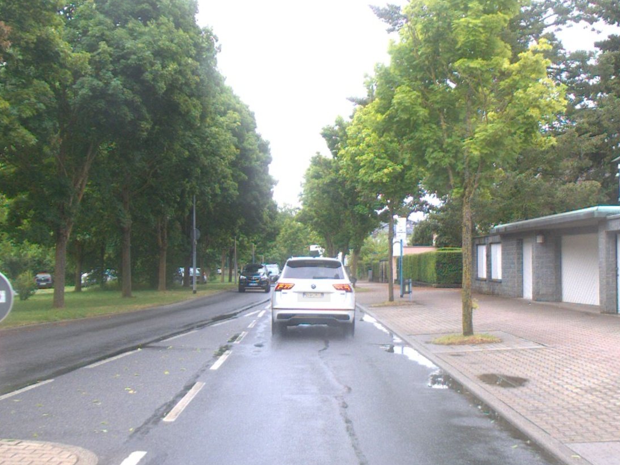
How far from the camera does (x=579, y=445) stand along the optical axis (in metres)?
7.56

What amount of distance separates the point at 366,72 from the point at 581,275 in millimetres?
12668

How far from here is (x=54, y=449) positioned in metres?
7.06

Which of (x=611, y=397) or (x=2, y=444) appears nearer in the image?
(x=2, y=444)

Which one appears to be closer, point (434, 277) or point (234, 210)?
point (434, 277)

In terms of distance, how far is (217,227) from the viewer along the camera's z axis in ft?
216

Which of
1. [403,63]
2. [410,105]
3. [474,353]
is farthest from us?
[403,63]

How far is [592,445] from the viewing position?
7.59 m

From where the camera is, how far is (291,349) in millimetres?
16416

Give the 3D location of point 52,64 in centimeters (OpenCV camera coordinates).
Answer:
(-595, -369, 2147)

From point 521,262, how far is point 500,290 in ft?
10.2

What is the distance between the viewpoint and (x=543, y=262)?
30.2 metres

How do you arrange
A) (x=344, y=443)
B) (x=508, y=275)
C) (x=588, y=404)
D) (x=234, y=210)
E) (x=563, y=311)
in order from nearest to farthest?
1. (x=344, y=443)
2. (x=588, y=404)
3. (x=563, y=311)
4. (x=508, y=275)
5. (x=234, y=210)

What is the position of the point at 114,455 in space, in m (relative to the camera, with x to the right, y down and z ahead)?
(-1.52, 1.66, 7.16)

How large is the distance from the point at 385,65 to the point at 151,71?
986 centimetres

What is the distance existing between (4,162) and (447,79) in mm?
15760

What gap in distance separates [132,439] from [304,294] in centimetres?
1114

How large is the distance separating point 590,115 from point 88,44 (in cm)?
2315

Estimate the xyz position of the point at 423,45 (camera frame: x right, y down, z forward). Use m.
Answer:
(2.28, -3.57, 18.54)

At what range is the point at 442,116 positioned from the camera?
18.4 m

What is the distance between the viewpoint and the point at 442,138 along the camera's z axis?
60.0ft

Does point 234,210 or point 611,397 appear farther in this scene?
point 234,210

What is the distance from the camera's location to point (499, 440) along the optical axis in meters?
7.98
